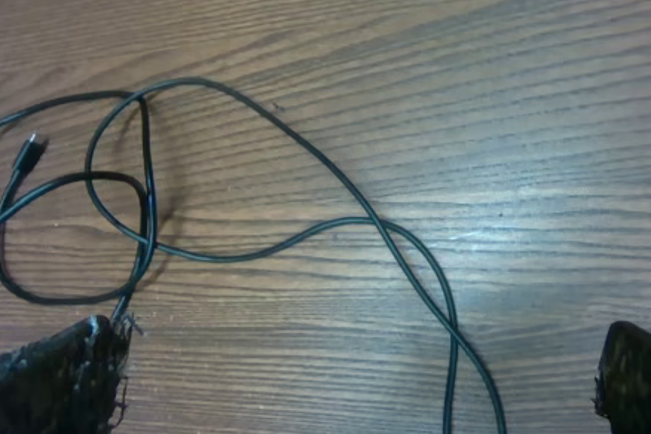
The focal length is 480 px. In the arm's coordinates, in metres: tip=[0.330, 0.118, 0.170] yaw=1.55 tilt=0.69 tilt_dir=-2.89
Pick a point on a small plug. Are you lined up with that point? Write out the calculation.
Small plug: pixel (34, 146)
Where the gripper would land if lowered vertically: (440, 303)
Gap right in the image ≈ -0.295 m
Gap up in the image ≈ 0.105 m
Image right, in the arm's axes = (cos(yaw), sin(yaw)) = (cos(1.55), sin(1.55)) = (0.021, 1.000)
Image up, in the arm's axes = (-sin(yaw), cos(yaw)) = (-1.000, 0.021)
Move = gap right × image right + gap up × image up = -0.295 × (0.021, 1.000) + 0.105 × (-1.000, 0.021) = (-0.111, -0.293) m
Goal = tip + move = (0.330, 0.118) + (-0.111, -0.293) = (0.219, -0.175) m
Distance to move = √((-0.111)² + (-0.293)²) = 0.313 m
Lined up (within 0.02 m)? 0.313 ≥ 0.02, so no
